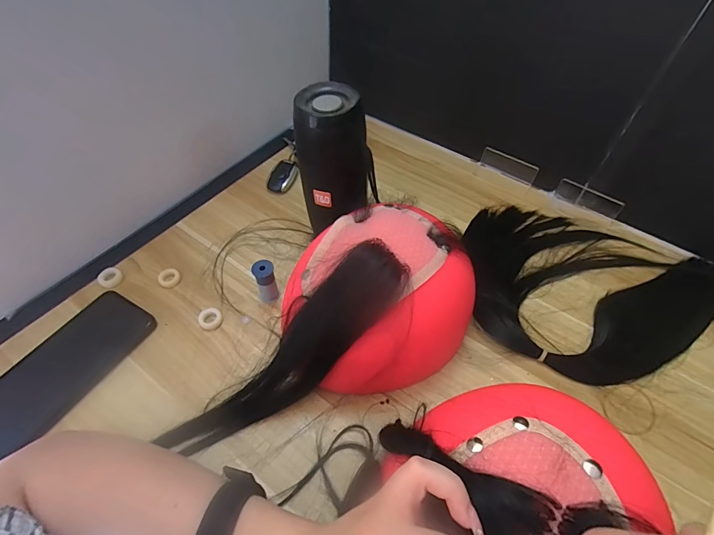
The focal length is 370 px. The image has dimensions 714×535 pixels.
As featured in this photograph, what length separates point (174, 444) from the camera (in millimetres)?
326

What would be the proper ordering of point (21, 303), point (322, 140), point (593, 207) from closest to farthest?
point (322, 140), point (21, 303), point (593, 207)

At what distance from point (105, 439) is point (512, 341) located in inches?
14.76

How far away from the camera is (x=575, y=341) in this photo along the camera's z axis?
389 millimetres

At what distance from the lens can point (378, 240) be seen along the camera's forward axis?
0.303 meters

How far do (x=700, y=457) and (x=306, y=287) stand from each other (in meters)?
0.376

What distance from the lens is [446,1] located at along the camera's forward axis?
20.61 inches

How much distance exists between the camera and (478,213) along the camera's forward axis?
1.656 feet

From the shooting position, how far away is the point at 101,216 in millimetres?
397

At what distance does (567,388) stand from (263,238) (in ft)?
1.221

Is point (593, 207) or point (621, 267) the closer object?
point (621, 267)

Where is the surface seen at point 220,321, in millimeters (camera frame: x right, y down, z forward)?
(-145, 58, 396)

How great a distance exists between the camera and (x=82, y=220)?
1.223 feet

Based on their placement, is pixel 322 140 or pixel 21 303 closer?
pixel 322 140

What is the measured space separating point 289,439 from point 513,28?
61.9 cm

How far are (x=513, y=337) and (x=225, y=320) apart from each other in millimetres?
303

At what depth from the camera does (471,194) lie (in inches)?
20.86

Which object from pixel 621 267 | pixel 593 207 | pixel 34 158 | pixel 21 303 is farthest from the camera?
pixel 593 207

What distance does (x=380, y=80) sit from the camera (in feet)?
1.908

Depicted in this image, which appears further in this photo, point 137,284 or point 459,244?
point 137,284

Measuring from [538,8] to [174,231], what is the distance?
587 mm

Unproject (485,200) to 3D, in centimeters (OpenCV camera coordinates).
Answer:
(18.0, -9.3, 52.2)

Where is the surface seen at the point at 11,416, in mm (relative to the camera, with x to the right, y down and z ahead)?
(-310, 134, 334)
